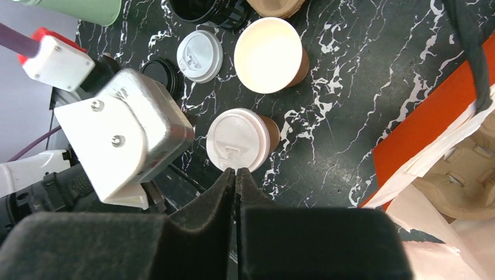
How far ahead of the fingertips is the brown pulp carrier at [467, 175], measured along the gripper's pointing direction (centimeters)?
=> 7.2 centimeters.
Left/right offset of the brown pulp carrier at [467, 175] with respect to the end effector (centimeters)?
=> Right: 26.3 centimeters.
